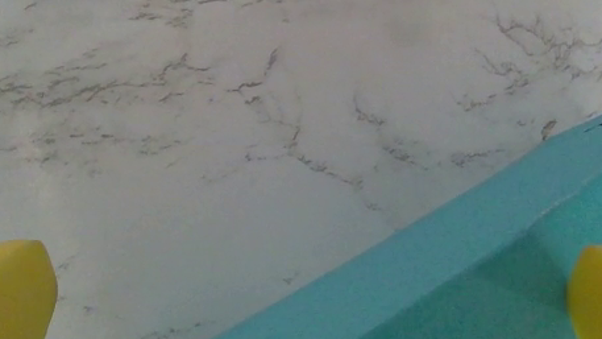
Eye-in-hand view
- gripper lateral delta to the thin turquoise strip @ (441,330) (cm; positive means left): -2.1
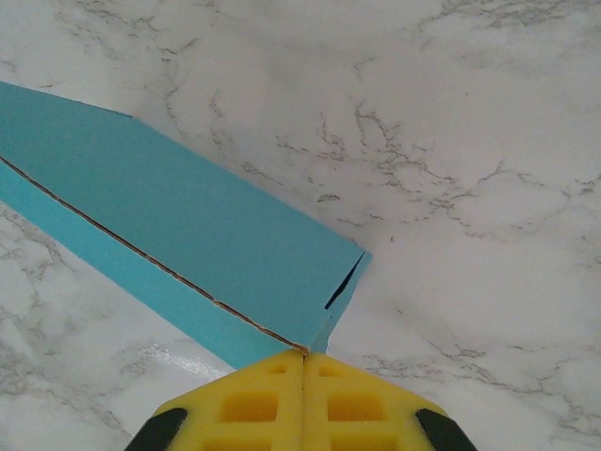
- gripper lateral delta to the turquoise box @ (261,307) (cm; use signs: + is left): 1.3
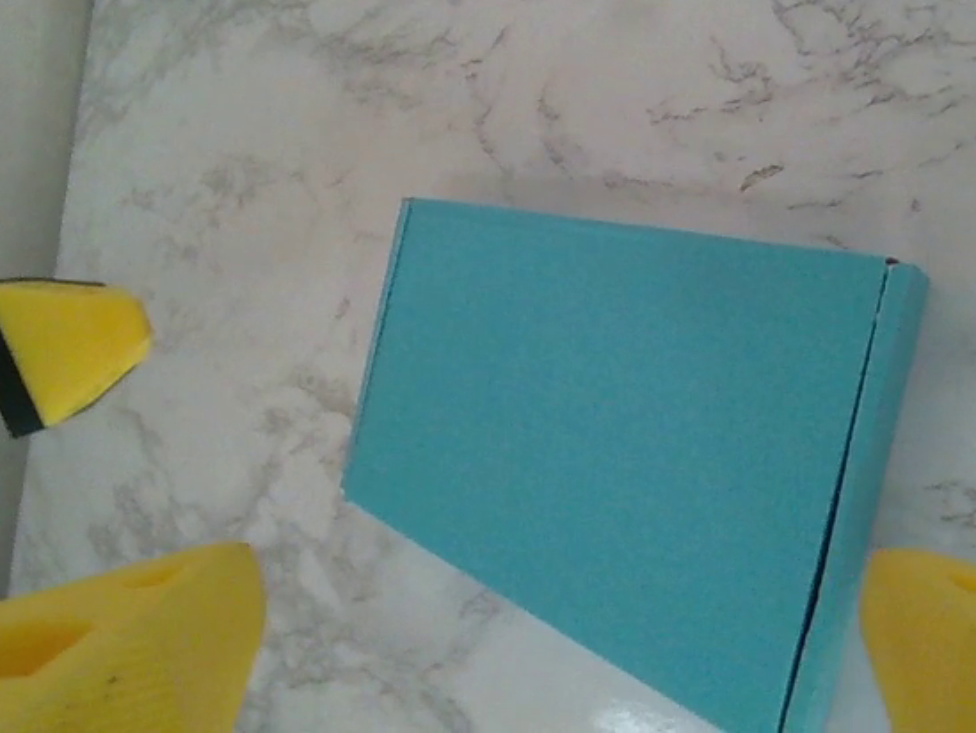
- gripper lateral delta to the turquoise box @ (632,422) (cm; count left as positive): -2.0
